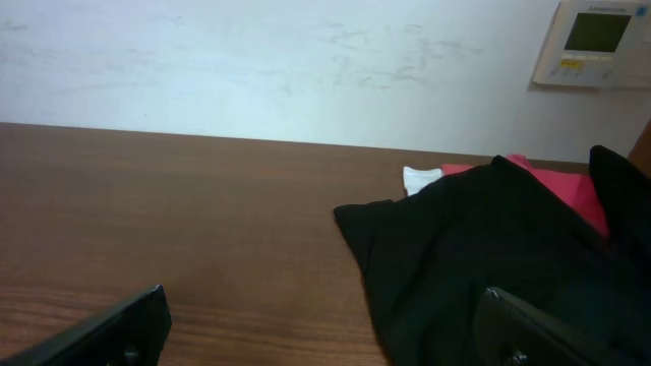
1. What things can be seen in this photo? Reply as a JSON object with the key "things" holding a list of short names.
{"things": ["brown wooden surface", "black cloth", "red cloth", "white cloth", "pale wall", "control panel with a screen", "gripper fingers"]}
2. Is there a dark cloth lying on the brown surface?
Yes, a dark cloth is lying on the brown surface.
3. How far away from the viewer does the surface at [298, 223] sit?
41.1 cm
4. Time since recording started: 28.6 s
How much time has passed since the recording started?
28.6 seconds have passed since the recording started.
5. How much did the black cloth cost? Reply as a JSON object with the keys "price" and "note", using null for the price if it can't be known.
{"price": null, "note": "The photo can't show what the cloth cost."}
